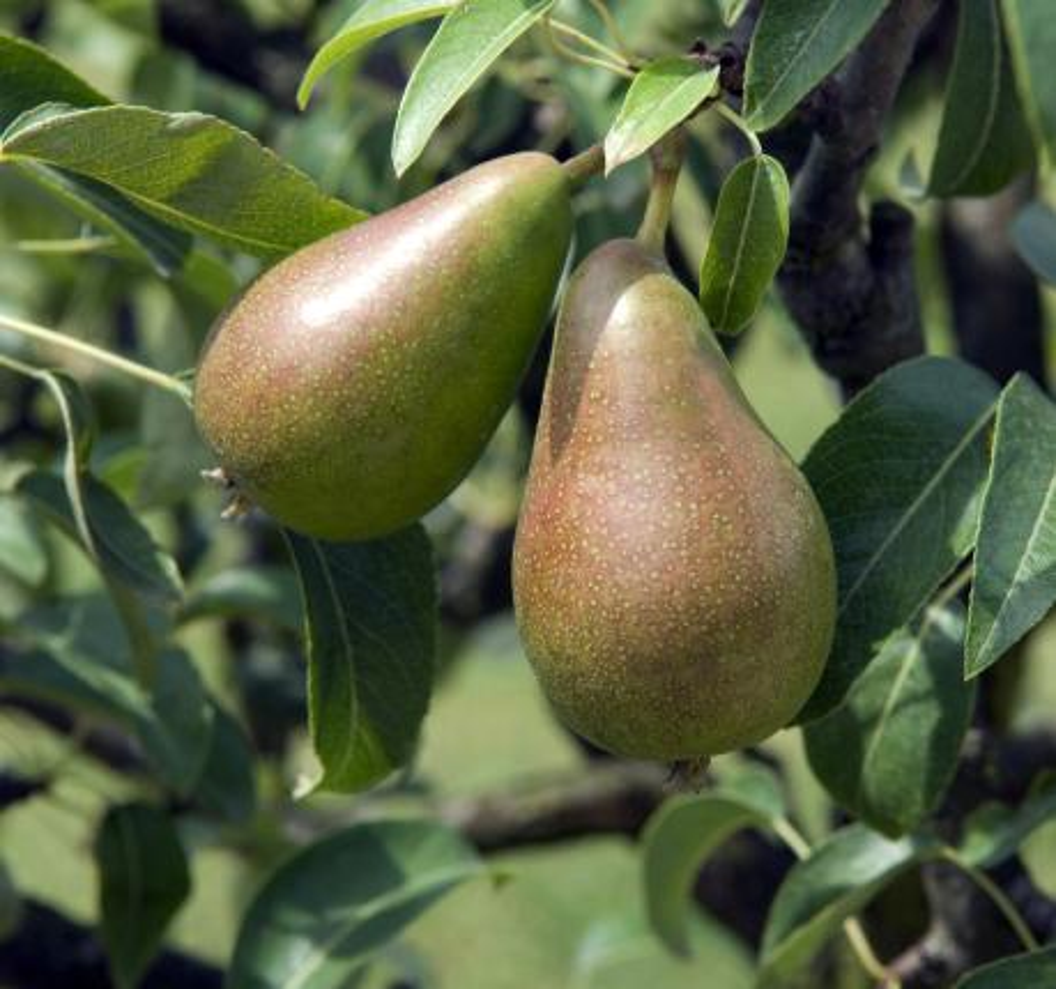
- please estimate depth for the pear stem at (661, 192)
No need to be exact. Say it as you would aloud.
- sixty-five centimetres
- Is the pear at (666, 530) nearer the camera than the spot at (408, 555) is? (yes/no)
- yes
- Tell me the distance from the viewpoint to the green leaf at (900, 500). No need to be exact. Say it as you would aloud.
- sixty-eight centimetres
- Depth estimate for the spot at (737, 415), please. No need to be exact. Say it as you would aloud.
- sixty-two centimetres
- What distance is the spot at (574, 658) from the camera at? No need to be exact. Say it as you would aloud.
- sixty-one centimetres
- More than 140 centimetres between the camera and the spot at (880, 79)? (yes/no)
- no
